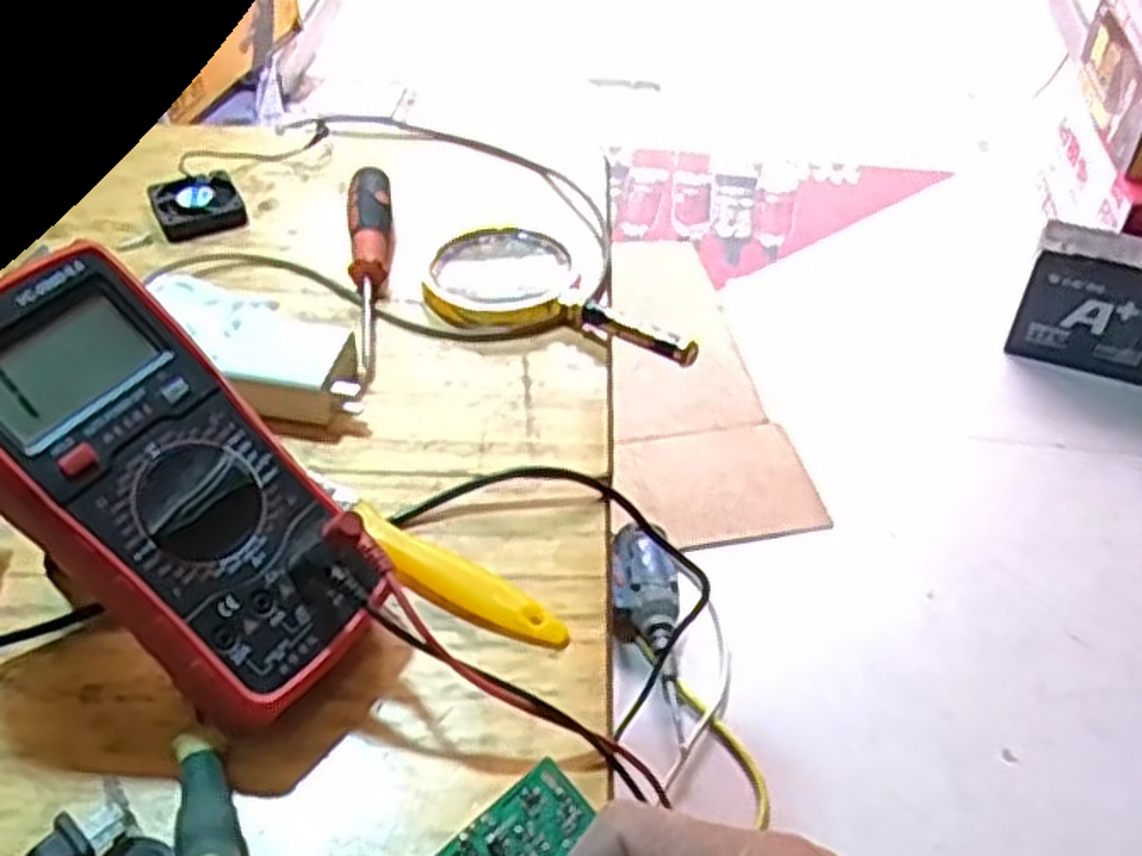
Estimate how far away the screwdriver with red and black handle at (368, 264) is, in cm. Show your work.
Edges: (362, 167), (372, 382)
Physical span ≈ 12.2 cm
Apparent span = √((372 − 362)² + (382 − 167)²) = 215 px
Focal length ≈ 1080 px
Distance = focal length × physical span ÷ apparent span = 1080 × 12.2 ÷ 215 = 61.3 cm
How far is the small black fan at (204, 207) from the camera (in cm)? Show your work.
Edges: (153, 215), (240, 193)
Physical span ≈ 5.5 cm
Apparent span = √((240 − 153)² + (215 − 193)²) = 90 px
Distance = focal length × physical span ÷ apparent span = 1080 × 5.5 ÷ 90 = 66.0 cm
